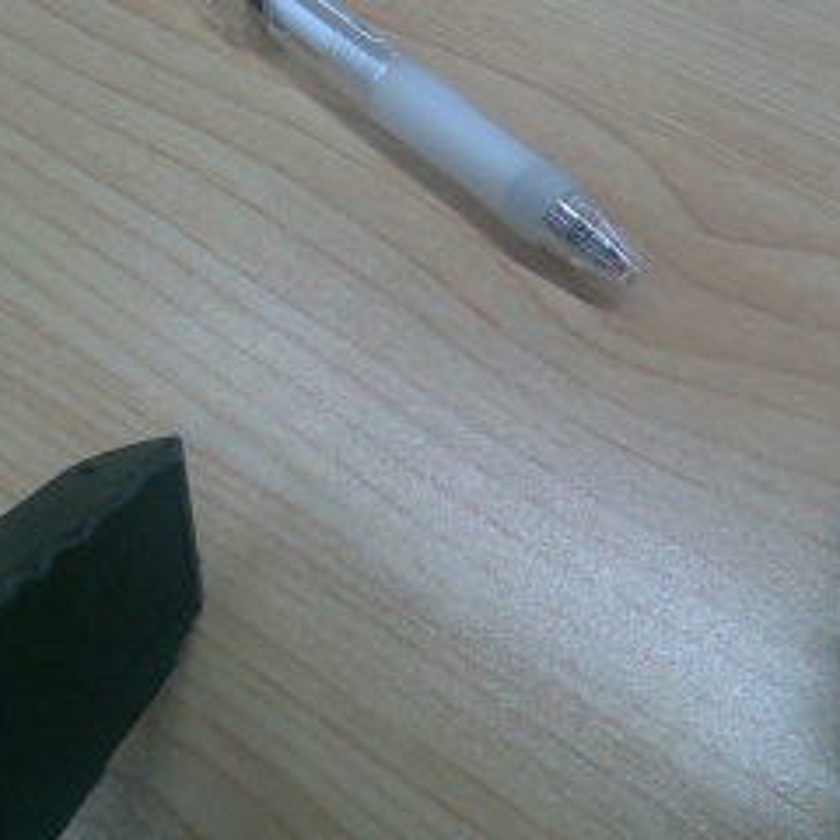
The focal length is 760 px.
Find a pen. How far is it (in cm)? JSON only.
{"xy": [414, 106], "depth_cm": 12.4}
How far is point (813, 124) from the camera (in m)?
0.135
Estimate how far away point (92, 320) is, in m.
0.117
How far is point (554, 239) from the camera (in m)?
0.115
